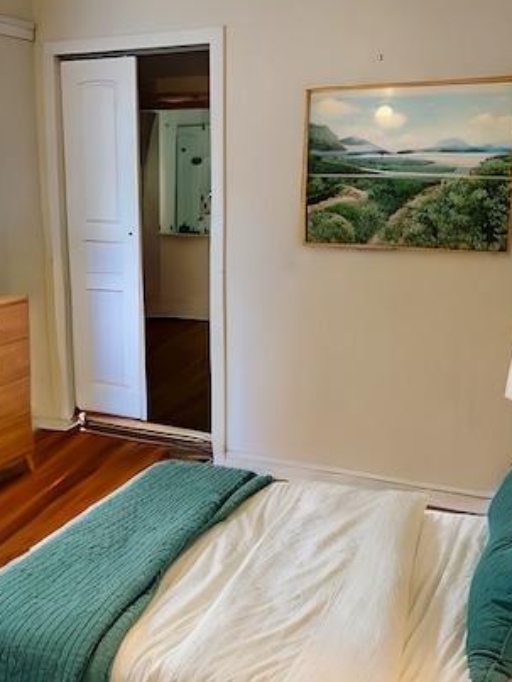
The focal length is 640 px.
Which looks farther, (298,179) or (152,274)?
(152,274)

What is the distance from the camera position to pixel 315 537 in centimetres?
201

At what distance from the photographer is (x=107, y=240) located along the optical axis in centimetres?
366

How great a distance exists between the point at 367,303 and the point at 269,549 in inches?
59.0

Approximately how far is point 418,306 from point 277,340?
71 centimetres

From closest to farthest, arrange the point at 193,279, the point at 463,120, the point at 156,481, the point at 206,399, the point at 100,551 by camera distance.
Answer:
the point at 100,551 → the point at 156,481 → the point at 463,120 → the point at 206,399 → the point at 193,279

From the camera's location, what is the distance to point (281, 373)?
3.37 m

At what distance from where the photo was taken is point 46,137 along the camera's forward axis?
353 cm

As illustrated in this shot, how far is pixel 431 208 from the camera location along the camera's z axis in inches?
114

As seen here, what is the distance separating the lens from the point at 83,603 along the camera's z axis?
1635 millimetres

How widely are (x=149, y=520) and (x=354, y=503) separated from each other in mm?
659

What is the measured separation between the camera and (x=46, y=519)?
304 cm

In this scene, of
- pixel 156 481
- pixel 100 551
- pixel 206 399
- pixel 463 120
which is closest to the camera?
pixel 100 551

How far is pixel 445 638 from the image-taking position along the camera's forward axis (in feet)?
5.38

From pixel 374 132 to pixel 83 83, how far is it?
167 centimetres

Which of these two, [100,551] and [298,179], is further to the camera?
[298,179]

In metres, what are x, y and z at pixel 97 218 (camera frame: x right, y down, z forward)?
(-0.93, -0.73, 3.63)

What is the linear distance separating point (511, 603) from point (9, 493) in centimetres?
248

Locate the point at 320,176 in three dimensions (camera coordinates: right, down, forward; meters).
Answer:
(0.30, -0.80, 3.03)

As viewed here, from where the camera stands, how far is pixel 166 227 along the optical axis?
6.06 meters

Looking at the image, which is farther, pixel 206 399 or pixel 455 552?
pixel 206 399

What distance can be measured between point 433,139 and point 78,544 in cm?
217

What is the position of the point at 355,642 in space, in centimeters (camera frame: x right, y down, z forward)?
(21, 63, 154)
